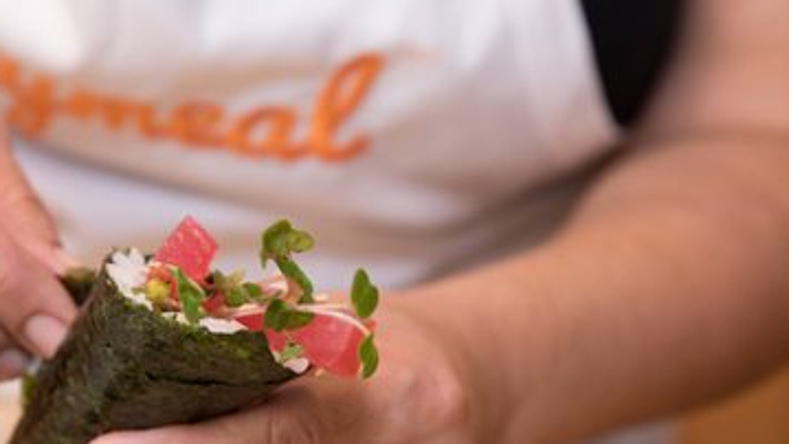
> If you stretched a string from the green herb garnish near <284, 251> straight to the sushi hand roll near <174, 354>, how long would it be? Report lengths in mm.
38 millimeters.
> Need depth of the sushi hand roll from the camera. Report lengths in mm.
600 millimeters.
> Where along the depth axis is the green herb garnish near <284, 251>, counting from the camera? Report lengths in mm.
581 millimeters.
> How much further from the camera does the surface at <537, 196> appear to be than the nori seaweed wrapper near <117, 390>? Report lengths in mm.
262 millimeters.
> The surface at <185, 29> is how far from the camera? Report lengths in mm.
777 millimeters.
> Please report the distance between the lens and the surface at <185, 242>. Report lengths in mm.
597 millimeters.
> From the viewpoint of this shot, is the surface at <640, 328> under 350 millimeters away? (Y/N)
N.
